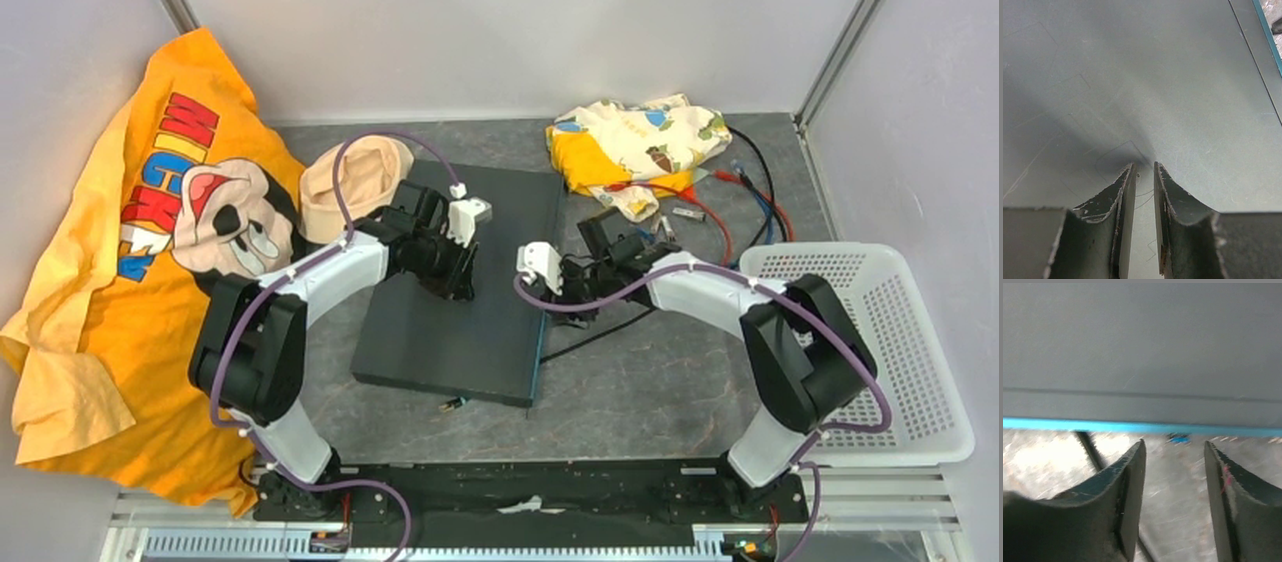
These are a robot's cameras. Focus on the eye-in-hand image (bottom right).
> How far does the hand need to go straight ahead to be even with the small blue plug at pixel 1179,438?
0.6 centimetres along the approach axis.
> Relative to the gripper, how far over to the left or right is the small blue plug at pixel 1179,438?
Approximately 0.3 centimetres to the right.
